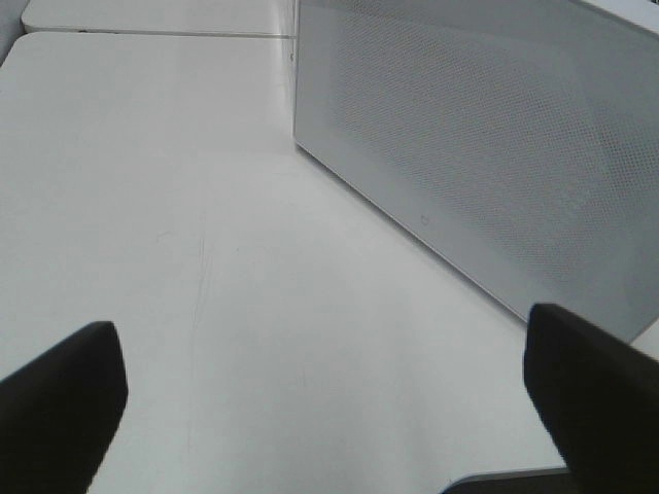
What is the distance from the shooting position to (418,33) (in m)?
0.356

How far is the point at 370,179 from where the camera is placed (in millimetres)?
488

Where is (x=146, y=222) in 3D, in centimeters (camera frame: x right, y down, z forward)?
(-17.0, -0.1, 48.1)

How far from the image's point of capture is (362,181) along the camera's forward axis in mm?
499

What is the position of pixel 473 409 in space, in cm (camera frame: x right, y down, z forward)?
(11.0, 14.0, 38.8)

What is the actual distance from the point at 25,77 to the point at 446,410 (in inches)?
23.33

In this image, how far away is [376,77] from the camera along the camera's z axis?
40.9 centimetres

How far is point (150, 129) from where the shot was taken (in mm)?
568

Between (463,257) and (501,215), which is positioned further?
(463,257)

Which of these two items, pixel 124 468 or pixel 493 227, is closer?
pixel 124 468

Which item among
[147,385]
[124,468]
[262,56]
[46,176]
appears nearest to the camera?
[124,468]

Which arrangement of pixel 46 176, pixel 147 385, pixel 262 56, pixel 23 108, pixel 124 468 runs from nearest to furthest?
pixel 124 468 → pixel 147 385 → pixel 46 176 → pixel 23 108 → pixel 262 56

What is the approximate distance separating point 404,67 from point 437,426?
26.8 centimetres

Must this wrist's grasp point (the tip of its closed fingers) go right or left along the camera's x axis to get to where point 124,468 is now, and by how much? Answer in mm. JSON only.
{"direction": "left", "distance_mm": 136}

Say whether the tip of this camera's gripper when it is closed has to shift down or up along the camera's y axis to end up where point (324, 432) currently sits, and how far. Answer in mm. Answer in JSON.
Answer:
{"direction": "down", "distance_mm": 118}

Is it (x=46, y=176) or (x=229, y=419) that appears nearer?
(x=229, y=419)

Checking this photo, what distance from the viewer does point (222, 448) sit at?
355mm

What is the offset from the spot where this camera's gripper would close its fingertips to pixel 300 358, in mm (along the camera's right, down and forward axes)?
(-22, 75, 282)

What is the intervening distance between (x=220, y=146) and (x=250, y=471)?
0.335 m

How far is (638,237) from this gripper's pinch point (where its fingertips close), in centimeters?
26.5

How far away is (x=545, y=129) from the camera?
12.60 inches

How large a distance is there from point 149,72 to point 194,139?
14.1cm

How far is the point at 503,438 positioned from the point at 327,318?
159mm

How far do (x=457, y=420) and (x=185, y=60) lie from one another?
1.747 ft

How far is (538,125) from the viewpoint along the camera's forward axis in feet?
1.057

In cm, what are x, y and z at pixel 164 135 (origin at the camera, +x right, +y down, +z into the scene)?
(-18.0, -9.8, 56.2)

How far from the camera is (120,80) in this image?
62.0cm
